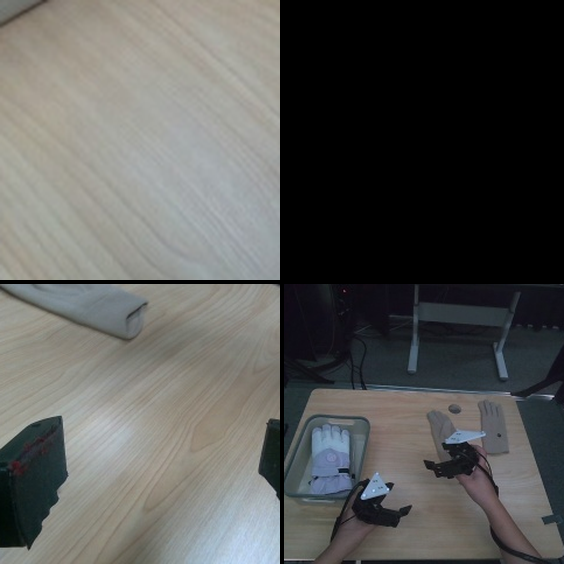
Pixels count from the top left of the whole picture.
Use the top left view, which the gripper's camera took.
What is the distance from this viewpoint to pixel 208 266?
21.1 cm

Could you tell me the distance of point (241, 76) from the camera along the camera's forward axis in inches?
10.50

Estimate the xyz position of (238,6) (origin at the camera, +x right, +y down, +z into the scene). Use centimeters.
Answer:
(5.4, -7.3, 29.6)

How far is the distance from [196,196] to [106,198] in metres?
0.04

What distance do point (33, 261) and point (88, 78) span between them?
0.10m

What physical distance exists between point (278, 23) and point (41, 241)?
165mm

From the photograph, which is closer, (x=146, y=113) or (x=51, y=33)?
(x=146, y=113)

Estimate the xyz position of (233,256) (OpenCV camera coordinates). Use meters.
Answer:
(0.037, 0.046, 0.213)

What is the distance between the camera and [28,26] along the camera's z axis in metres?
0.30

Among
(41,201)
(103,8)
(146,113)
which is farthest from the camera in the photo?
(103,8)

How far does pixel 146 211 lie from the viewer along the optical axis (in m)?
0.23

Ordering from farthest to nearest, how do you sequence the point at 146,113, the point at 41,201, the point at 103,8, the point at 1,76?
the point at 103,8 > the point at 1,76 > the point at 146,113 > the point at 41,201

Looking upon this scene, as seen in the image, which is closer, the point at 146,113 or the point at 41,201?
the point at 41,201

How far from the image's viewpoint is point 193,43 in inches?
11.14

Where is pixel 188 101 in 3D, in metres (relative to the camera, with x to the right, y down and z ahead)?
(0.023, -0.019, 0.261)

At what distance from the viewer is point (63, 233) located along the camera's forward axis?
226 millimetres

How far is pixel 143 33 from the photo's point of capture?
291 mm

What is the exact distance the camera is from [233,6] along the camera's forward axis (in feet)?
0.97

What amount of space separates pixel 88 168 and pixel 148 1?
11.4 cm

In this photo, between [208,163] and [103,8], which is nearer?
[208,163]

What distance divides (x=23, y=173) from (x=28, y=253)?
0.130ft

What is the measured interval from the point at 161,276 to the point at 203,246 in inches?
0.82

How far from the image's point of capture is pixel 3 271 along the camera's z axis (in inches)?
8.63
